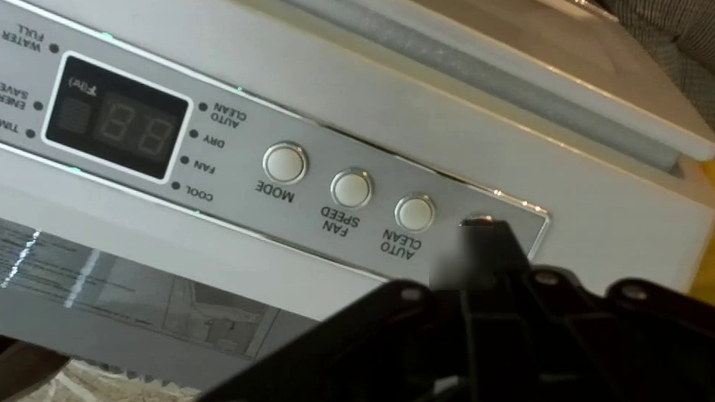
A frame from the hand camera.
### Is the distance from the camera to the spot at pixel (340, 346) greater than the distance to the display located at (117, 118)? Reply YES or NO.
NO.

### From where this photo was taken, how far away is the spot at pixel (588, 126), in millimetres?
Approximately 201mm.

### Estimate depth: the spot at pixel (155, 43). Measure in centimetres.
Approximately 17.7cm.

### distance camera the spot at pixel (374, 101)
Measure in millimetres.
Approximately 184mm.

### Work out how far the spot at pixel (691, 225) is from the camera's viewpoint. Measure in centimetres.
Approximately 20.7cm.

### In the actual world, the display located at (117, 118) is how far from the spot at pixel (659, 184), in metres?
Approximately 0.200m.

